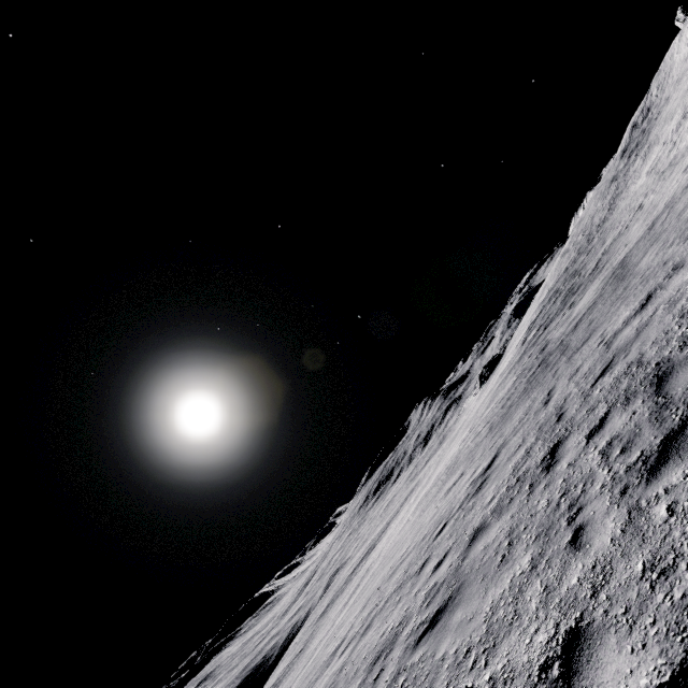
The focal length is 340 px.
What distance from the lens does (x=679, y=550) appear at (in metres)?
2.61

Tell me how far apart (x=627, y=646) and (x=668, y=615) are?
36cm

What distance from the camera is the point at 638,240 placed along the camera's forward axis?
1587 cm

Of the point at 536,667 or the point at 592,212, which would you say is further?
the point at 592,212

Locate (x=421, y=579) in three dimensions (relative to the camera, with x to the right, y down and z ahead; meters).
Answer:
(1.65, 5.00, 7.29)

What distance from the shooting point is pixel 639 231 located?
17.4m

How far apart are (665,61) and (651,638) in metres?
87.5

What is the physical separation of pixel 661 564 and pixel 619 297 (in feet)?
36.1

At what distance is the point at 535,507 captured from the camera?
520 cm

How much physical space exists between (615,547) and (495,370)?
2702 inches

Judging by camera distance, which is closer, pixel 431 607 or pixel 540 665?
pixel 540 665

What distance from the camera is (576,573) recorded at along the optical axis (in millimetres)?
3381

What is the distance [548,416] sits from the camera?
320 inches

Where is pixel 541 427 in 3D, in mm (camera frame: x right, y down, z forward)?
(4601, 1943, 8023)

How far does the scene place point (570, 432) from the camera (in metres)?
6.24

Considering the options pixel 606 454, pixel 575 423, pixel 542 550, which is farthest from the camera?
pixel 575 423

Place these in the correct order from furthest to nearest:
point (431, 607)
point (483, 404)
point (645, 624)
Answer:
point (483, 404)
point (431, 607)
point (645, 624)

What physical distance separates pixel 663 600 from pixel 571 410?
5264 millimetres

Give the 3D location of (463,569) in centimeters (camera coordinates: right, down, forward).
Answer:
(201, 378, 577)

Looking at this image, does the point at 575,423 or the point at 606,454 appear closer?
the point at 606,454

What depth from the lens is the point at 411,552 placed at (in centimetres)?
1013

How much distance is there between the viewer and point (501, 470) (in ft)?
27.0

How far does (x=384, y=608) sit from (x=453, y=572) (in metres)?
3.12
